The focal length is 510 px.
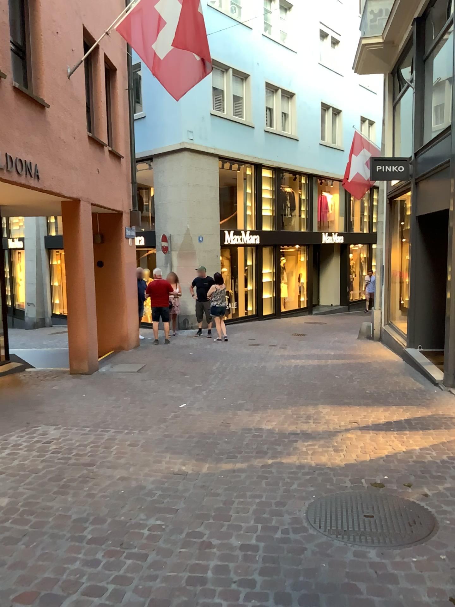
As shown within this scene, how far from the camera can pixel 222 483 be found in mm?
3371

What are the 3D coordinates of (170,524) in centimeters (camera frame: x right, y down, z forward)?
(-31, 125, 278)

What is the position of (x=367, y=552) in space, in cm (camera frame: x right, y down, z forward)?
(68, 124, 246)

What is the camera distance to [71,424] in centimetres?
469

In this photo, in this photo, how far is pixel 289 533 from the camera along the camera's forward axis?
268cm

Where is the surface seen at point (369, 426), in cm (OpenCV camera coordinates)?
(130, 118, 461)

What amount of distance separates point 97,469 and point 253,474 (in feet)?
3.62

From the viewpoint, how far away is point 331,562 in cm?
238

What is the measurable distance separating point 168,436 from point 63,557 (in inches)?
79.4

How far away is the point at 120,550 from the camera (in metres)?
2.50

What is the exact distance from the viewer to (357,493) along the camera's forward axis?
318 centimetres

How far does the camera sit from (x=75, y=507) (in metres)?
2.96

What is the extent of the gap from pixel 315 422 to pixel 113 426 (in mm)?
1890

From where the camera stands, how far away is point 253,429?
4.64 metres

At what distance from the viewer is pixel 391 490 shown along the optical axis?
319 cm
